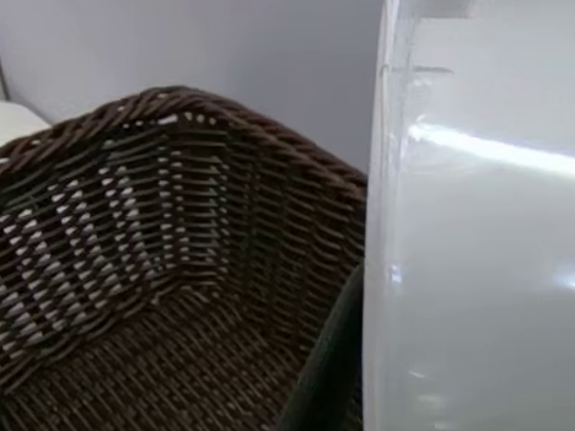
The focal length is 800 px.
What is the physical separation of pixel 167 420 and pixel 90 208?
0.102 m

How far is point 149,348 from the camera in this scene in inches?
15.66

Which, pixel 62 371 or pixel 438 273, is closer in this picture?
pixel 438 273

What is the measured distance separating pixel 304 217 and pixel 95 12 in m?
0.190

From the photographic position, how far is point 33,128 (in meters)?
0.576

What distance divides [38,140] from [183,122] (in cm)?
6.2

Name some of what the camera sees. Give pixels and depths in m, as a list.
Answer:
- white roll [571, 329]: 0.061 m

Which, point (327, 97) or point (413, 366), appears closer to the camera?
point (413, 366)

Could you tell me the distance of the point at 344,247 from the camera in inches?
13.63

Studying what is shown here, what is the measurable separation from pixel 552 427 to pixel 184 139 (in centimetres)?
34.4

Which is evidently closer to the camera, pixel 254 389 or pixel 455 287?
pixel 455 287

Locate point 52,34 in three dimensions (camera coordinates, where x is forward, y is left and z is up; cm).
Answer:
(52.2, 13.5, 10.5)

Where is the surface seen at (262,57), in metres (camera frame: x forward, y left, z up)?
(0.377, 0.009, 0.070)

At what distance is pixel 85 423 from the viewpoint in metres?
0.362

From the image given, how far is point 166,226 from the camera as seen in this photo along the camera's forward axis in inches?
16.18

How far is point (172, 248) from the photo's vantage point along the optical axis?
41.8cm

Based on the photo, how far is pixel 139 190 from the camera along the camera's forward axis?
39.6cm

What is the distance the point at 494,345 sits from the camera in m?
0.062
